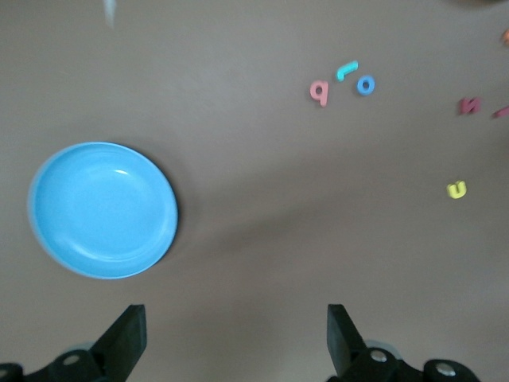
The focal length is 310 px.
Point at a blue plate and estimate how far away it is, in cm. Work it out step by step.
Position in the image: (103, 214)
Endpoints: (28, 210), (176, 210)
Size in pixels = 176 - 28 = 148 px
True size: about 20.1 cm
Distance = focal length * true size / size in pixels = 310 * 20.1 / 148 = 42.1 cm
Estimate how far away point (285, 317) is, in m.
0.50
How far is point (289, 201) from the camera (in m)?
0.47
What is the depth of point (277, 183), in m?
0.46
